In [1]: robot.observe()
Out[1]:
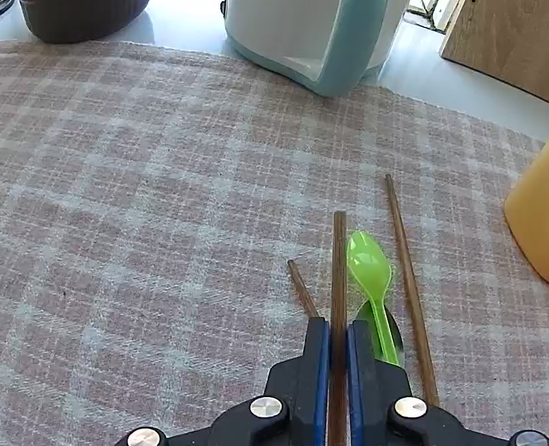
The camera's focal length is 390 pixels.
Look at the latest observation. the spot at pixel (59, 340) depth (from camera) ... 0.189 meters
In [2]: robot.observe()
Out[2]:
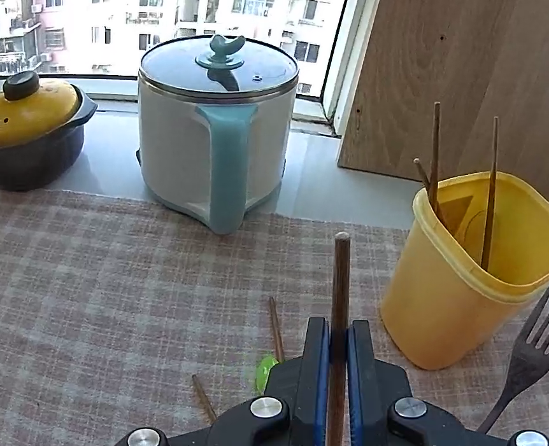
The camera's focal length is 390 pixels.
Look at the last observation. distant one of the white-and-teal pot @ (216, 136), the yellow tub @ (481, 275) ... The white-and-teal pot
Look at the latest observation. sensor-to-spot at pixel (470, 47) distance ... 0.421 meters
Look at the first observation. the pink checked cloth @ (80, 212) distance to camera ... 0.234 meters
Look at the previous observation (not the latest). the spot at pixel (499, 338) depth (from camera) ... 0.220 meters
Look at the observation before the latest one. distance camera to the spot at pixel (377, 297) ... 0.210 meters
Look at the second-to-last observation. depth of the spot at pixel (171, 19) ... 0.381 meters
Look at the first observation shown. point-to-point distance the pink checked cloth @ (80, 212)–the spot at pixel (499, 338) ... 0.287 meters
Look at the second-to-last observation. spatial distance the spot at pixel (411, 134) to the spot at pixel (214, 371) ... 0.245 meters
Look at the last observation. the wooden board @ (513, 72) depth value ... 0.430 meters
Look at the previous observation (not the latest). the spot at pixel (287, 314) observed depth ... 0.216 meters
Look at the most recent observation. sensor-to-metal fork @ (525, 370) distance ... 0.151 meters
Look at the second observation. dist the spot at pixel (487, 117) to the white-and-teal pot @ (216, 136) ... 0.381 meters
